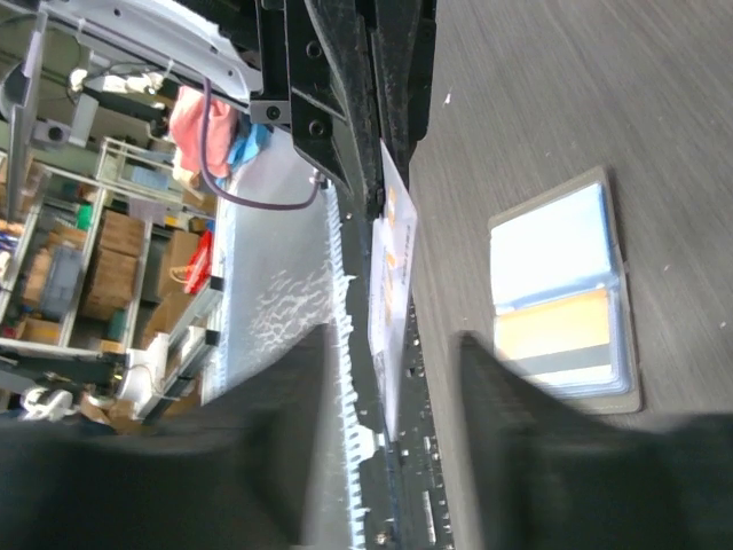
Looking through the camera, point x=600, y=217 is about 12.0 inches away.
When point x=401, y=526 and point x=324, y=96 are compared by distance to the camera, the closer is point x=324, y=96.
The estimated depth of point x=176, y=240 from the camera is 165.9 inches.
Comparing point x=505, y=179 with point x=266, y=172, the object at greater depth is point x=266, y=172.
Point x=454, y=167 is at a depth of 18.3 inches.
